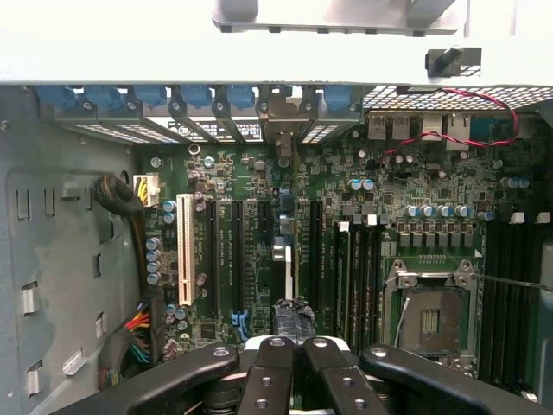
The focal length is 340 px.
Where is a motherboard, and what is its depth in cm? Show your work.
Pixel: (342, 228)
Opposite edges: (147, 228), (487, 250)
Size in pixels = √((487 - 147)² + (250 - 228)²) = 341 px
True size ≈ 27.5 cm
Distance = focal length × true size / size in pixels = 340 × 27.5 / 341 = 27.4 cm
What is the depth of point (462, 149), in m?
0.24
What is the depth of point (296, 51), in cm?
11.5
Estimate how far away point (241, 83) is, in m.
0.12
